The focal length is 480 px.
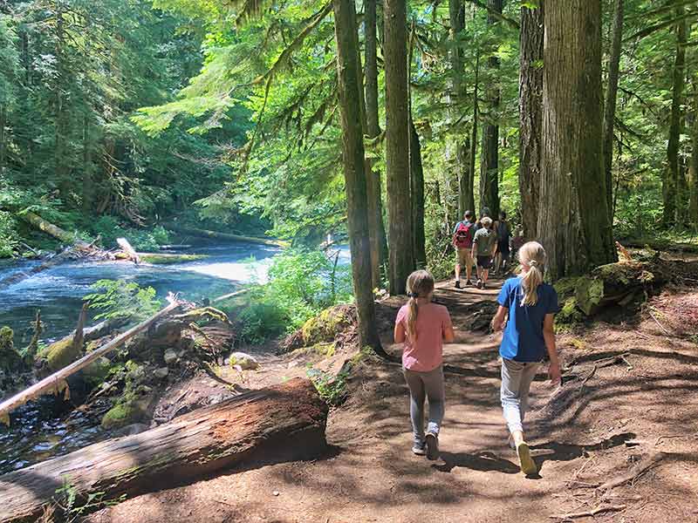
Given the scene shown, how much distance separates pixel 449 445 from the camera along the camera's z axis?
4668mm

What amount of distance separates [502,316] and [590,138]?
3.71 meters

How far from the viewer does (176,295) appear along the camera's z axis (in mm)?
12274

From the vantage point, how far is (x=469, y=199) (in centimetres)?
1631

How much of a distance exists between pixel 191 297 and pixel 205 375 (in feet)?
21.7

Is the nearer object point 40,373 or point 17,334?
point 40,373

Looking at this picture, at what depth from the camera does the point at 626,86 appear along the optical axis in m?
15.3

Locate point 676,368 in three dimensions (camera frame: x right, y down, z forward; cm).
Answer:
(321, 105, 468)

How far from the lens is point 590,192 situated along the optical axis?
648 centimetres

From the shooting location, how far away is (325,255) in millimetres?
16125

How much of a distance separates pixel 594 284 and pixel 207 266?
19384 mm

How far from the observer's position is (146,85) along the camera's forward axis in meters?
32.1

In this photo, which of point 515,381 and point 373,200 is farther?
point 373,200

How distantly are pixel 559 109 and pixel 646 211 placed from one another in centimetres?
1424

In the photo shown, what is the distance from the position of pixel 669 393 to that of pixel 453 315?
504 centimetres

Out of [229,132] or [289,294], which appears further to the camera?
[229,132]

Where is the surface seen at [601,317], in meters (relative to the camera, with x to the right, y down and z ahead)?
(3.20, 0.71, 6.05)

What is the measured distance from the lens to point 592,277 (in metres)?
6.18

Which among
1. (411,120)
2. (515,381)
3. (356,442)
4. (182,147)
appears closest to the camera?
(515,381)

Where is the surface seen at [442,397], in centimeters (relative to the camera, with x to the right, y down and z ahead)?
(84, 122, 429)

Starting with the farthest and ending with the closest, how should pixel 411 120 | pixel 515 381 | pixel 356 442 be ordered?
1. pixel 411 120
2. pixel 356 442
3. pixel 515 381

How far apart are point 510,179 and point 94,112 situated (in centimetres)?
2340

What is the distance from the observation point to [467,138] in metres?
16.9
